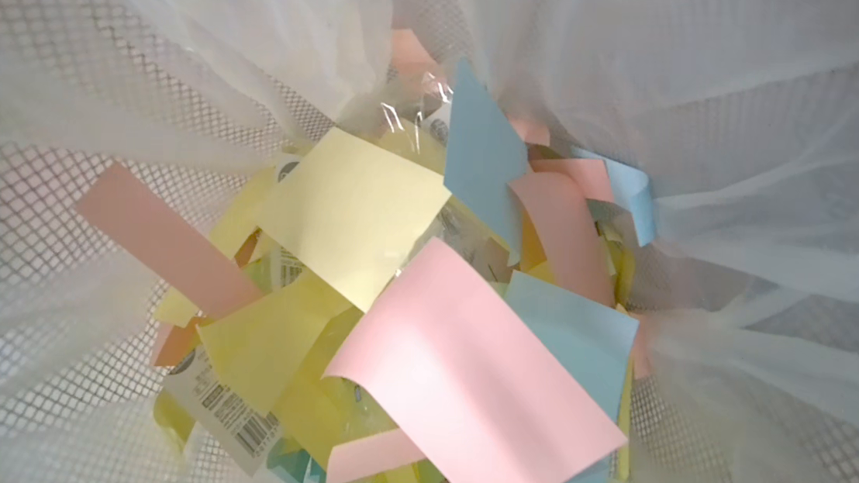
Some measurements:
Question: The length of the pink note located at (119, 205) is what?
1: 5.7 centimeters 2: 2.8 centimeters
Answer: 1

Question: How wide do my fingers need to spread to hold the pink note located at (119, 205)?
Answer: 1.8 centimeters

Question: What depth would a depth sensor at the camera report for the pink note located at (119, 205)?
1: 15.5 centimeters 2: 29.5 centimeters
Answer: 1

